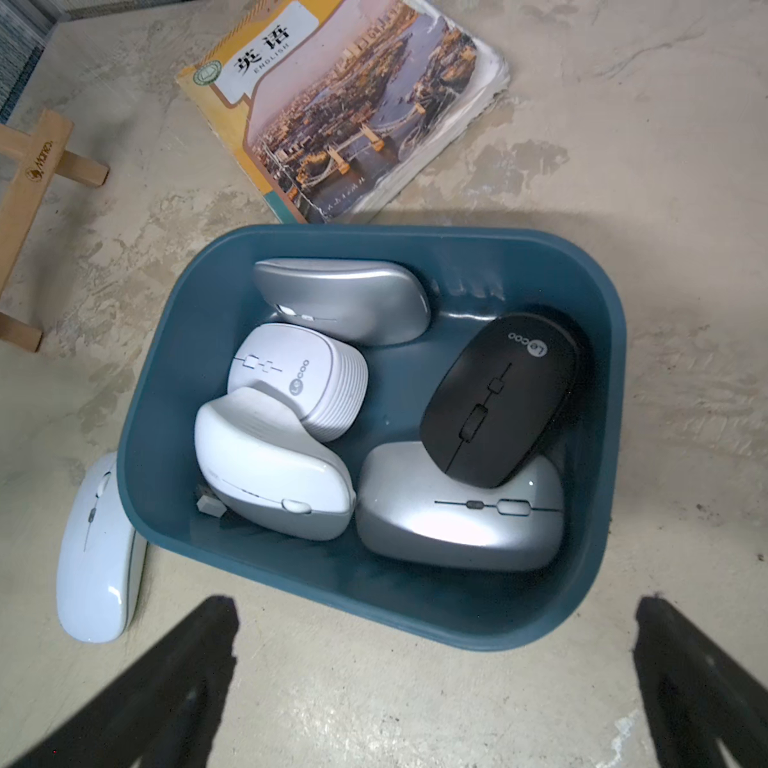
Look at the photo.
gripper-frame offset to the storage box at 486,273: 26 mm to the right, 32 mm up and 168 mm forward
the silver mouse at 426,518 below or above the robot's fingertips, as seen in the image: Above
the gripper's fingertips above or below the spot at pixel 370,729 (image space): Above
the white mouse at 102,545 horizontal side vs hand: Left
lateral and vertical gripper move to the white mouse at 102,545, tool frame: 210 mm to the left and 120 mm down
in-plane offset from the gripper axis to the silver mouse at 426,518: 5 mm to the left and 66 mm down
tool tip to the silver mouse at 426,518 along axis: 101 mm
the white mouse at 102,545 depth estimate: 270 mm
